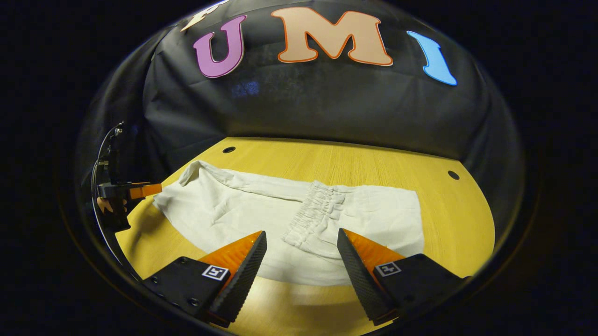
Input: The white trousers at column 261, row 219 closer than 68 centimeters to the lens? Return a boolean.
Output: True
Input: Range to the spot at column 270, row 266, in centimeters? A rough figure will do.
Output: Approximately 18 centimeters.
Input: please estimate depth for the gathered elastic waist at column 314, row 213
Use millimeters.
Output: Approximately 238 millimeters.
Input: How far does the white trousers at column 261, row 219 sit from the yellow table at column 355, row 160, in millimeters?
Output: Approximately 334 millimeters.
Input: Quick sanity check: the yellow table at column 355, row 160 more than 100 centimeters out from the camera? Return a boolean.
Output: False
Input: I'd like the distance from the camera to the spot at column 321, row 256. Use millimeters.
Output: Approximately 187 millimeters.
